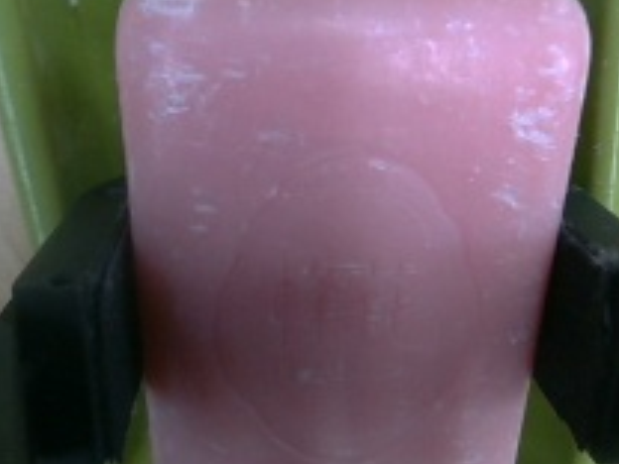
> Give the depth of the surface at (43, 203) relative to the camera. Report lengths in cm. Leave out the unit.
7.6
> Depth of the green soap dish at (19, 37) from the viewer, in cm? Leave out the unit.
7.8
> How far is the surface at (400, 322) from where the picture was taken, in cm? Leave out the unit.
8.1
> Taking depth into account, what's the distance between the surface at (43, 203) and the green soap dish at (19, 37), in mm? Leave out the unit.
22
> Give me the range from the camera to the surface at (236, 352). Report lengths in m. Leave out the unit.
0.082
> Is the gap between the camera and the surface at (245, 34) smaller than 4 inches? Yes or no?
yes
